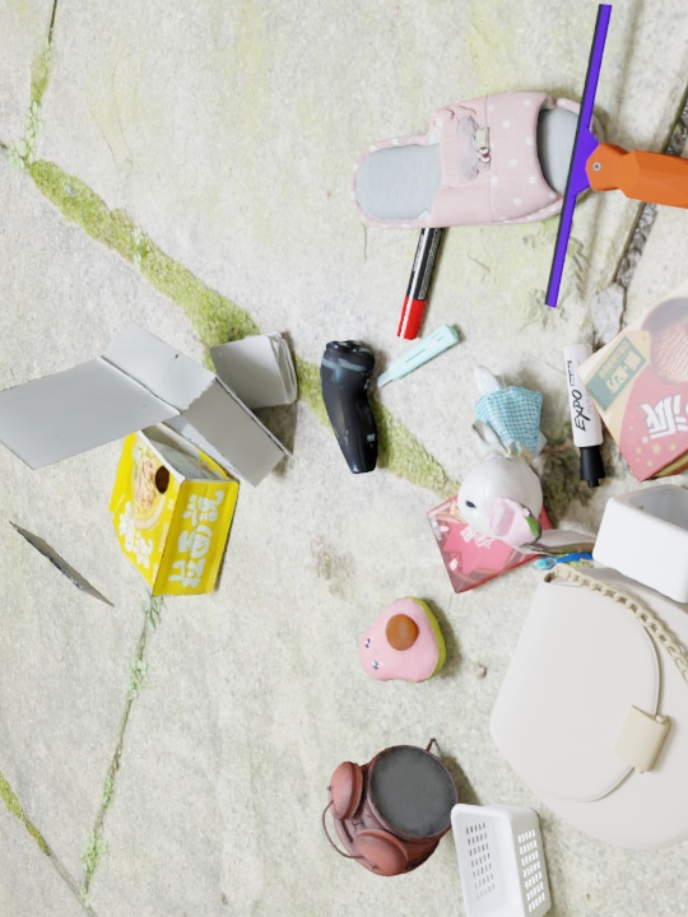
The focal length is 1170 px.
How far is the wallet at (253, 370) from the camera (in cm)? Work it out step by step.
Edge pixels: (214, 369), (295, 369)
Actual size parallel to the image plane ≈ 9.2 cm
Apparent size = 295 - 214 = 81 px
Depth = focal length · actual size / apparent size = 1170 · 9.2 / 81 = 132.9 cm
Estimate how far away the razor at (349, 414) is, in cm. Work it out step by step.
Edge pixels: (348, 340), (353, 473)
Actual size parallel to the image plane ≈ 13.8 cm
Apparent size = √((353 - 348)² + (473 - 340)²) = 133 px
Depth = focal length · actual size / apparent size = 1170 · 13.8 / 133 = 121.4 cm
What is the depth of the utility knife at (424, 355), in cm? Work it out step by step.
Edge pixels: (377, 380), (458, 329)
Actual size parallel to the image plane ≈ 9.6 cm
Apparent size = √((458 - 377)² + (380 - 329)²) = 96 px
Depth = focal length · actual size / apparent size = 1170 · 9.6 / 96 = 117.0 cm
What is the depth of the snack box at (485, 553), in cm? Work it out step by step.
Edge pixels: (454, 495), (496, 577)
Actual size parallel to the image plane ≈ 8.8 cm
Apparent size = √((496 - 454)² + (577 - 495)²) = 92 px
Depth = focal length · actual size / apparent size = 1170 · 8.8 / 92 = 111.9 cm
